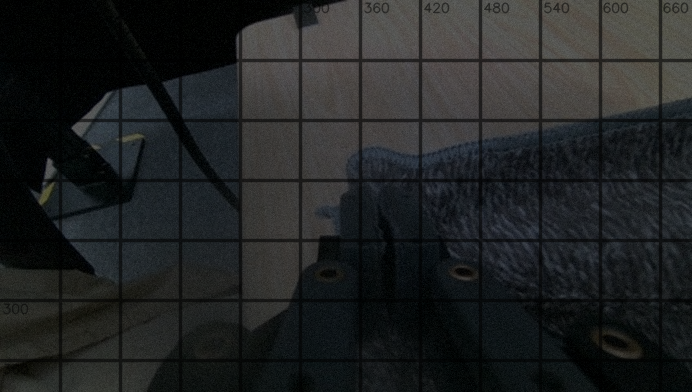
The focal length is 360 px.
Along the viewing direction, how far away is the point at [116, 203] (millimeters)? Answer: It's about 1212 mm away.
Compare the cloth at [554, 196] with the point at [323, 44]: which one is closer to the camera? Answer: The nearer one is the cloth at [554, 196].
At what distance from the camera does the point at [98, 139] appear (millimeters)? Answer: Close to 1473 mm.
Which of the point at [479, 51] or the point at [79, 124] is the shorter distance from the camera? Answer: Looks like the point at [479, 51].
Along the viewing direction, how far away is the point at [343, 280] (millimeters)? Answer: Approximately 70 mm.
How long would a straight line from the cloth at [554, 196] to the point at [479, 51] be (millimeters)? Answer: 167 mm or so.
